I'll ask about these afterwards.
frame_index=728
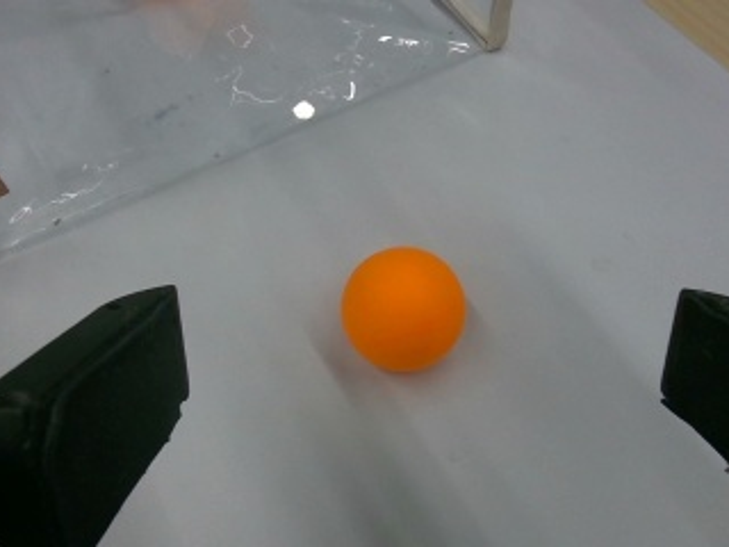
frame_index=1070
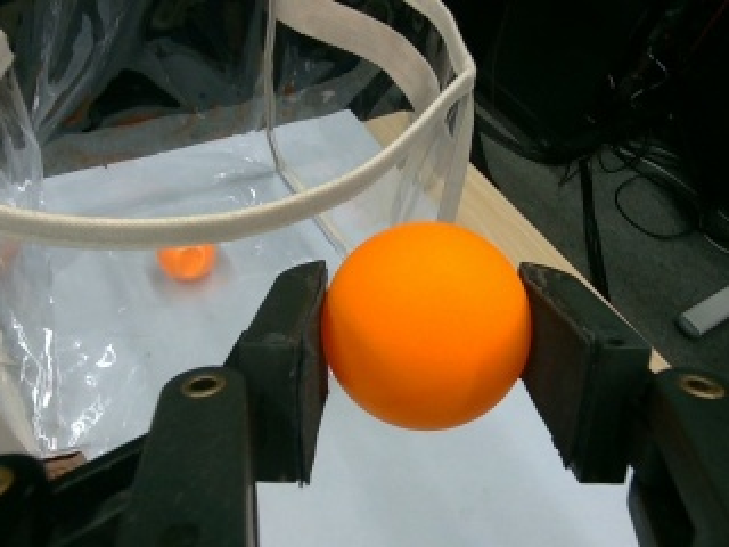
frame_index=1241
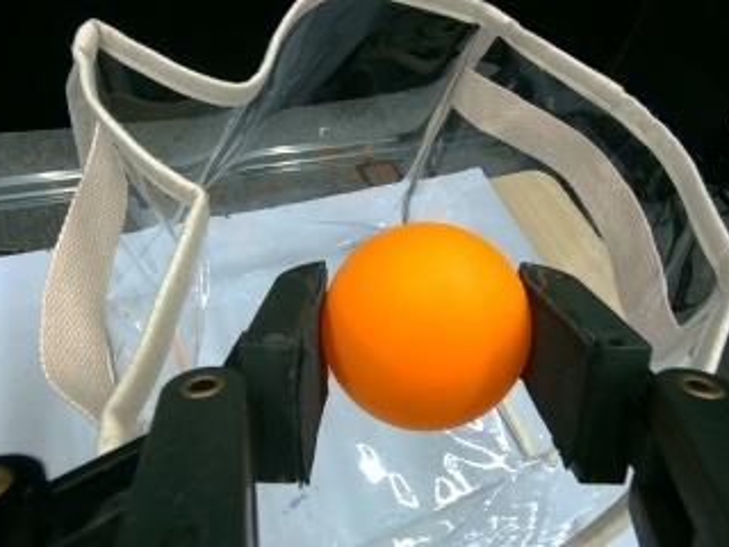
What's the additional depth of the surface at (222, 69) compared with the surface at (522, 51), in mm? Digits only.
922
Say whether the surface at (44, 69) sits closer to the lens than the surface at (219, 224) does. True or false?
False
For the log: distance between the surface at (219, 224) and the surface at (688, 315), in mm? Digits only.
322
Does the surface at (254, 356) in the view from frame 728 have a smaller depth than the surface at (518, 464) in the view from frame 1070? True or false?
True
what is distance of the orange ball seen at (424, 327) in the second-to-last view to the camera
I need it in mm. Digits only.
71
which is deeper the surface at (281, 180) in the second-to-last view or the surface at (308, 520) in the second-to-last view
surface at (281, 180) in the second-to-last view
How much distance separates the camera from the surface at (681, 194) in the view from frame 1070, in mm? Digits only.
1568
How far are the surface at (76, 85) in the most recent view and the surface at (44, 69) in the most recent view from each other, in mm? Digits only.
1102
